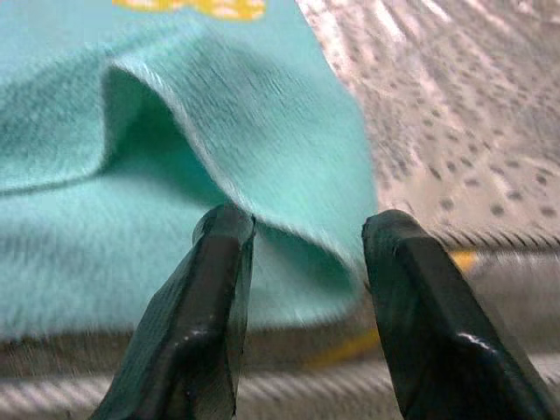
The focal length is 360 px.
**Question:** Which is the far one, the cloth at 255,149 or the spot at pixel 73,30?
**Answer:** spot at pixel 73,30

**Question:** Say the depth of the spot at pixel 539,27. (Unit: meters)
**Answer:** 0.404

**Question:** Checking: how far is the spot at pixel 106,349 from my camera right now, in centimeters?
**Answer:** 12.4

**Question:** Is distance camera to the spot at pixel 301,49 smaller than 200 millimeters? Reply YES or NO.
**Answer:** NO

